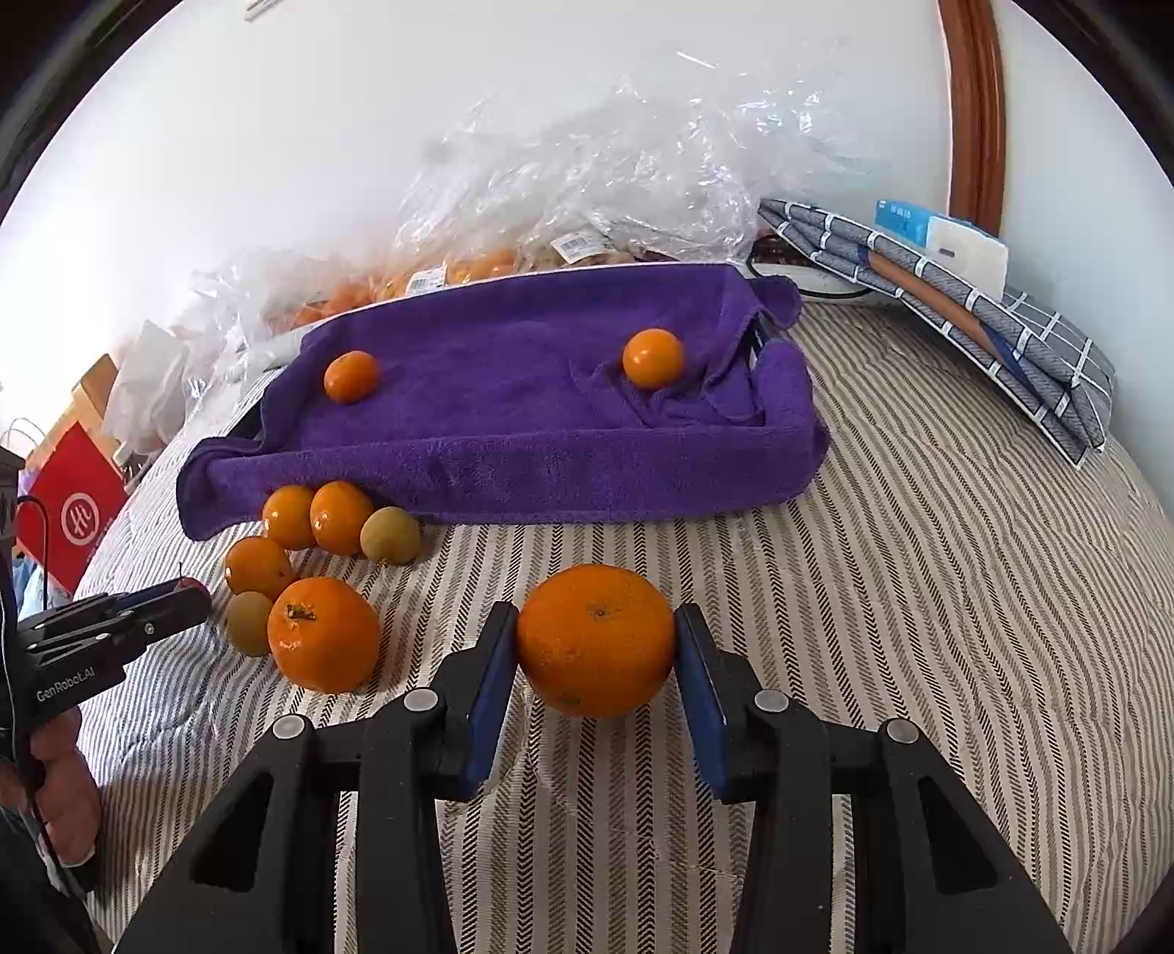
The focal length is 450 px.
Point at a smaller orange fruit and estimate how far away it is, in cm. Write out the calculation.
Location: (654, 356)
Edge pixels: (622, 359), (684, 359)
Span in pixels = 684 − 622 = 62 px
Actual span ≈ 3.1 cm
Distance from the camera = focal length × actual span ÷ span in pixels = 450 × 3.1 ÷ 62 = 22.5 cm
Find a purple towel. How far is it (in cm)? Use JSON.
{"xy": [503, 412], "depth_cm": 23.5}
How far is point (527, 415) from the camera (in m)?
0.230
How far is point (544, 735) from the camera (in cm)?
12.1
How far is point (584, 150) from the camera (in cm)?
34.2
